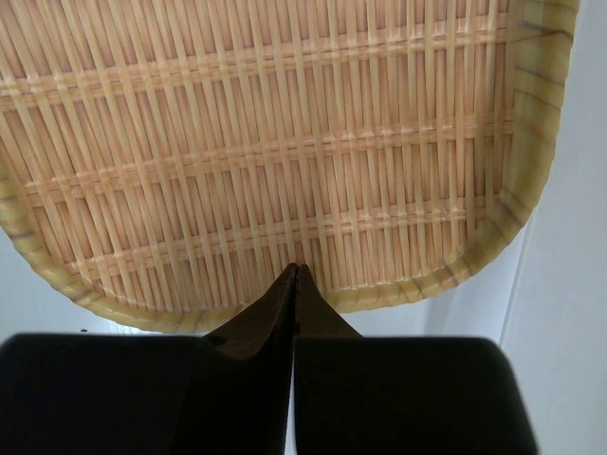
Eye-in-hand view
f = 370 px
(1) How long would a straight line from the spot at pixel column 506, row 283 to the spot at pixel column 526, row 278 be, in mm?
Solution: 10 millimeters.
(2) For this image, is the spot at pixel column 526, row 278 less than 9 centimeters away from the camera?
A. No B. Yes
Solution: A
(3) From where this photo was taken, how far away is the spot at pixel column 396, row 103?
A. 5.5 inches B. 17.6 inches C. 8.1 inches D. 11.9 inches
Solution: A
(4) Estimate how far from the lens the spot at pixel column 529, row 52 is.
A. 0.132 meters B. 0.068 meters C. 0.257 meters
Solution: A
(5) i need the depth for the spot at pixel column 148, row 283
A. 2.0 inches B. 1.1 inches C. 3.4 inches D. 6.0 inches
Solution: D
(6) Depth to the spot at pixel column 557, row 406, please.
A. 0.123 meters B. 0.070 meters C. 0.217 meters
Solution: C
